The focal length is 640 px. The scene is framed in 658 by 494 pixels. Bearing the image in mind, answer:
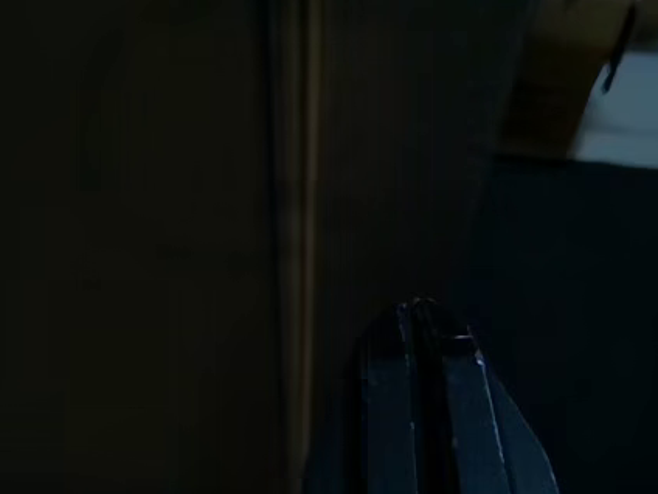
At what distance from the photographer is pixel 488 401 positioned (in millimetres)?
77

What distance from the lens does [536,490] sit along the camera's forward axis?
0.068m

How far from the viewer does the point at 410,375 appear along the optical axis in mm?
85

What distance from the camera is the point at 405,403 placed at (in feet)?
0.264

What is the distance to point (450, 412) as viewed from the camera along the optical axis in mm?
75

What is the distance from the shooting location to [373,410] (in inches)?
3.13

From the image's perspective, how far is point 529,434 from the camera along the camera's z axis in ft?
0.243

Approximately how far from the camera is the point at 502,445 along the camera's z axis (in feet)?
0.238

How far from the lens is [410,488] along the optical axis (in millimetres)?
71
